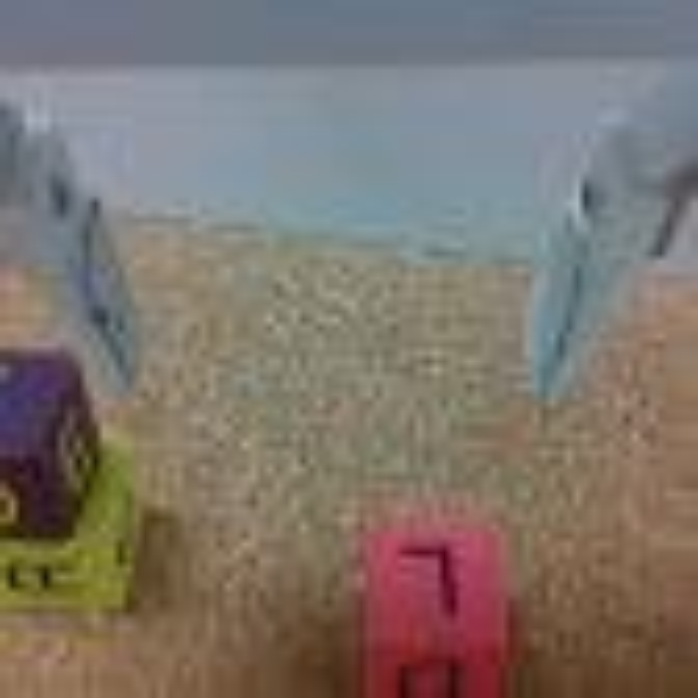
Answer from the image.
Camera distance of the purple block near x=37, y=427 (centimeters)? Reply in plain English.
Relative to the camera, the purple block near x=37, y=427 sits at a depth of 20.4 cm.
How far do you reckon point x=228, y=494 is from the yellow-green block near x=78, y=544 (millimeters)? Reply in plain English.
Point x=228, y=494 and the yellow-green block near x=78, y=544 are 56 mm apart.
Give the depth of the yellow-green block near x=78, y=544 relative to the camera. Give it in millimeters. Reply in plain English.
Measured from the camera, the yellow-green block near x=78, y=544 is 223 mm away.
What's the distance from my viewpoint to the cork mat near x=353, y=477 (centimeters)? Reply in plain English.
The range from the camera to the cork mat near x=353, y=477 is 27.4 cm.
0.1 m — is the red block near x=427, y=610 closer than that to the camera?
No.
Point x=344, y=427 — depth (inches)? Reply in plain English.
The distance from the camera to point x=344, y=427 is 11.4 in.
